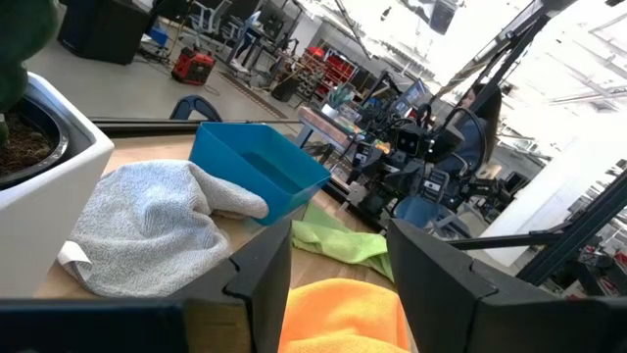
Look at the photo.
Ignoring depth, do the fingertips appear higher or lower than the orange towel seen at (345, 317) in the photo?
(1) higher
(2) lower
1
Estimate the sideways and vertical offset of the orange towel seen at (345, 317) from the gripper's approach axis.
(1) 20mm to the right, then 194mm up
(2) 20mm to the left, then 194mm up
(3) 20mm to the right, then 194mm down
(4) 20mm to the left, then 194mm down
3
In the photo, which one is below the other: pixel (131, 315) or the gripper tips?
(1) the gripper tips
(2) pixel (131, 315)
2
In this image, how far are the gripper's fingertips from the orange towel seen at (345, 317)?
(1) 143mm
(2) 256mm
2
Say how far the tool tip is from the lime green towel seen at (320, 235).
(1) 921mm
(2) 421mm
2
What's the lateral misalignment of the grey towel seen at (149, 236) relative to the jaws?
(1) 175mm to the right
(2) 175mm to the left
2
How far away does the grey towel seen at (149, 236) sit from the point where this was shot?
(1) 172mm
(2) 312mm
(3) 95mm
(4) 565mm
2
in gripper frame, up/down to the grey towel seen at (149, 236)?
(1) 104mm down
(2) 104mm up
1
